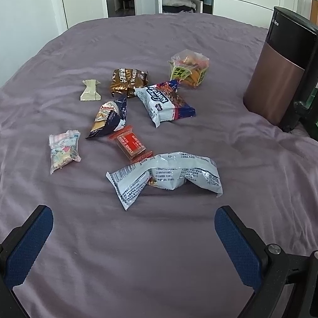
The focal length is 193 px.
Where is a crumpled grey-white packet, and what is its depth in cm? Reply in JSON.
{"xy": [165, 175], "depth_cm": 16.9}
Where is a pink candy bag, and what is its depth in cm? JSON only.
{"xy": [65, 151], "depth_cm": 21.6}
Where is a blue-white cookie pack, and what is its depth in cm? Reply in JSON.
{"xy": [162, 103], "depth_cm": 25.0}
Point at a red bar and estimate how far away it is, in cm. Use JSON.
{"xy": [131, 144], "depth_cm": 21.5}
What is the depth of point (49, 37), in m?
1.59
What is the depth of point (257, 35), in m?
0.64
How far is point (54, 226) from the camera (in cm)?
15.5
